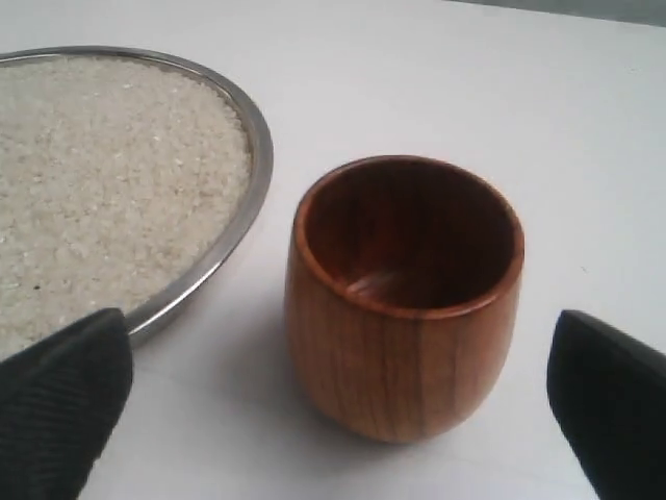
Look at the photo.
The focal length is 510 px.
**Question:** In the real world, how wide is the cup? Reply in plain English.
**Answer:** The real-world width of the cup is close to 65 millimetres.

